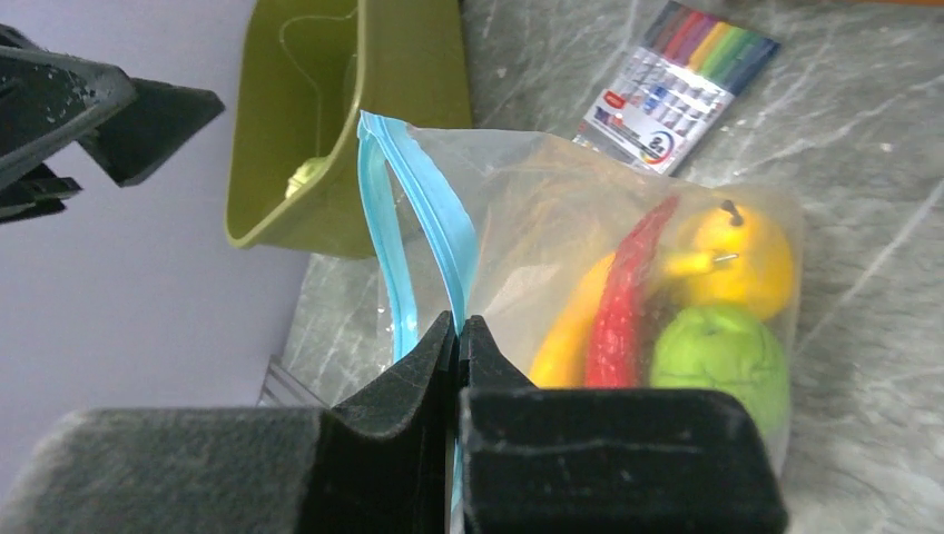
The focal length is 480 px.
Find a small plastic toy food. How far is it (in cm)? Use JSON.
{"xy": [719, 353], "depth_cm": 23.3}
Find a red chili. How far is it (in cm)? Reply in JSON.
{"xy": [623, 297], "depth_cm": 26.0}
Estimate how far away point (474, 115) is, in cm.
53.4
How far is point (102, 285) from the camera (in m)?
0.589
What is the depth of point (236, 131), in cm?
57.1
